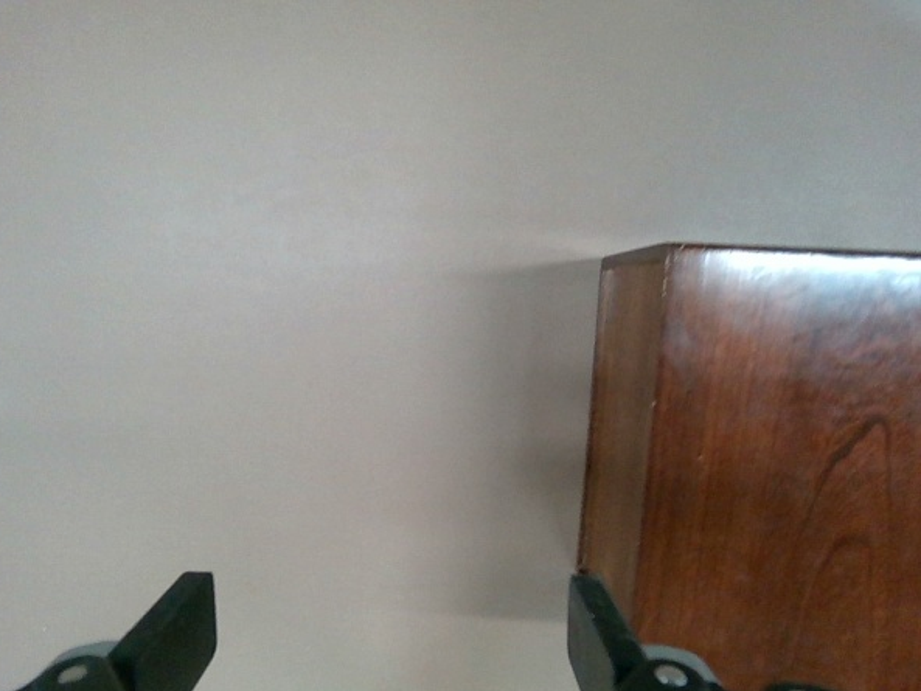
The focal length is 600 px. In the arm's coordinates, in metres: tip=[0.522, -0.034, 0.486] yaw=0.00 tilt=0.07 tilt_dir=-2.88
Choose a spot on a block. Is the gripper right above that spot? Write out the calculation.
Block: at (750, 531)
Where the gripper would land: (451, 388)
Error right in the picture ≈ 0.225 m
Error up in the picture ≈ -0.082 m
Picture right, in the arm's axes = (cos(yaw), sin(yaw)) = (cos(0.00), sin(0.00)) = (1.000, 0.000)
Picture up, in the arm's axes = (-sin(yaw), cos(yaw)) = (0.000, 1.000)
Move = error right * picture right + error up * picture up = 0.225 * (1.000, 0.000) + (-0.082) * (0.000, 1.000) = (0.225, -0.082) m
New position = tip + move = (0.522, -0.034) + (0.225, -0.082) = (0.747, -0.116) m
Distance to move = sqrt(0.225^2 + (-0.082)^2) = 0.239 m
Lined up (within 0.02 m)? 0.239 >= 0.02, so no
